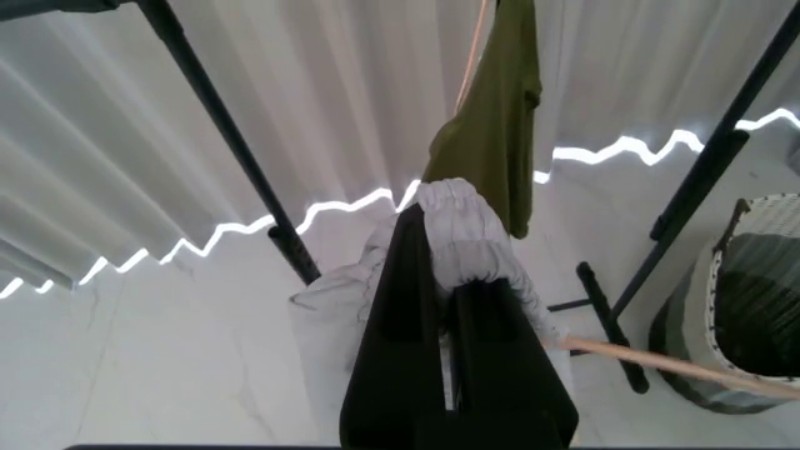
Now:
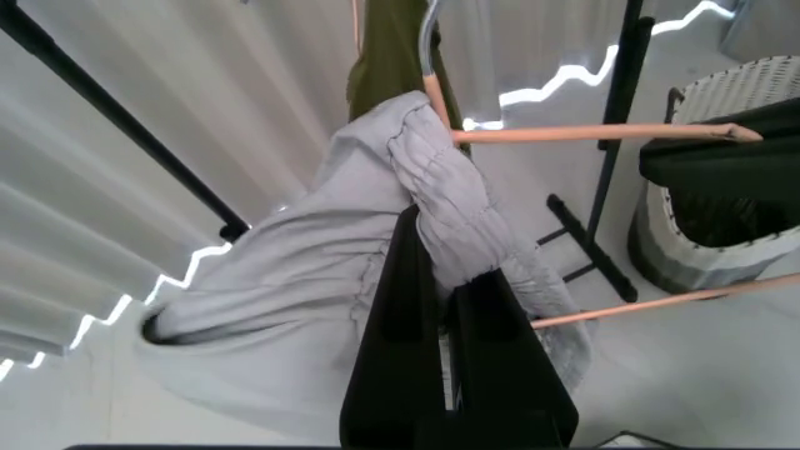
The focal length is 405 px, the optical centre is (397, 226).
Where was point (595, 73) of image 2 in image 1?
[654, 152]
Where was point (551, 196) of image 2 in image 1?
[583, 264]
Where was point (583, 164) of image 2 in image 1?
[625, 244]
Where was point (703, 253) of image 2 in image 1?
[735, 374]
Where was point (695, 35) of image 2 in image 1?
[765, 140]
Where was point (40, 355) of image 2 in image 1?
[49, 283]
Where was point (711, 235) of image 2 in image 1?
[739, 348]
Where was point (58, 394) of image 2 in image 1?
[56, 326]
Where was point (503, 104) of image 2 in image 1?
[555, 157]
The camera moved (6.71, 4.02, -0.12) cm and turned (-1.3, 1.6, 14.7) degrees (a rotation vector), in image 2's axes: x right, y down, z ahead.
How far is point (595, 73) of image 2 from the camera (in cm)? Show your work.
Match in image 1: (654, 152)
Lens distortion: small
Without the rotation = (654, 152) rotated by (1.3, -1.6, -14.7) degrees = (612, 83)
Disparity in x = 612 - 595 = 17 px
Pixels from centre = 612 - 397 = 215 px
Depth = (focal length * move right - pixels from centre * move ahead) / disparity = (405 * 6.71 - 215 * (-0.12)) / 17 = (2717.55 - (-25.8)) / 17 = 2743.35 / 17 = 161.4 cm
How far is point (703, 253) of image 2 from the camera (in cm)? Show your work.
Match in image 1: (735, 374)
Lens distortion: small
Without the rotation = (735, 374) rotated by (1.3, -1.6, -14.7) degrees = (739, 274)
Disparity in x = 739 - 703 = 36 px
Pixels from centre = 739 - 397 = 342 px
Depth = (focal length * move right - pixels from centre * move ahead) / disparity = (405 * 6.71 - 342 * (-0.12)) / 36 = (2717.55 - (-41.04)) / 36 = 2758.59 / 36 = 76.6 cm
